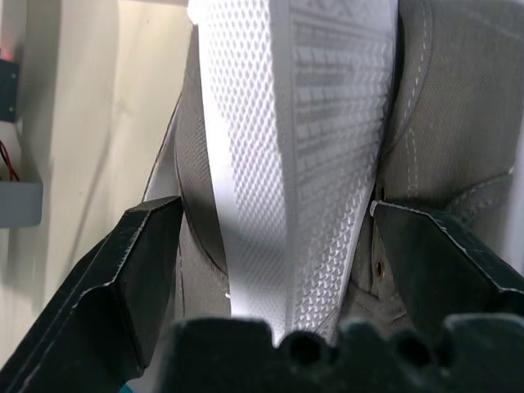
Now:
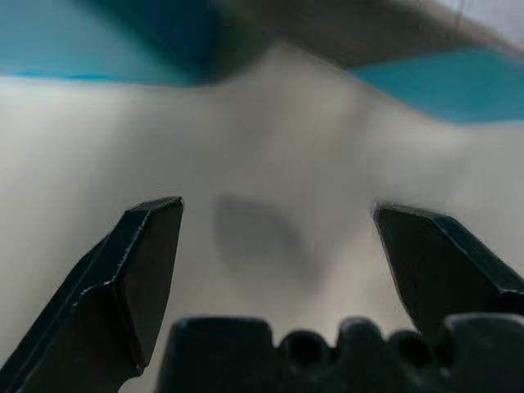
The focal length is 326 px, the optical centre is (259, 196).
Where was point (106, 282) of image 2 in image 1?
on the gripper
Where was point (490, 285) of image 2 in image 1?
on the gripper
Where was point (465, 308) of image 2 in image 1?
on the gripper
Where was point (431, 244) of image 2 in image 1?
on the gripper
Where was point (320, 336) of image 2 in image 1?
on the gripper
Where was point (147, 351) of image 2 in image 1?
on the gripper
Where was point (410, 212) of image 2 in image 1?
on the gripper
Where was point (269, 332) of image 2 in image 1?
on the gripper
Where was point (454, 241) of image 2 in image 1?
on the gripper
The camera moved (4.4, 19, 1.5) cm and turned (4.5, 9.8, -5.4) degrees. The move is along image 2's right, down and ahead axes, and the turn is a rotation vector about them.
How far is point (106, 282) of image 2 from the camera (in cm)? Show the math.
Match in image 1: it moves with the camera, so can't triangulate
Depth ≈ 5.7 cm
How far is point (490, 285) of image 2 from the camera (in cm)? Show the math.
Match in image 1: it moves with the camera, so can't triangulate
Depth ≈ 6.0 cm
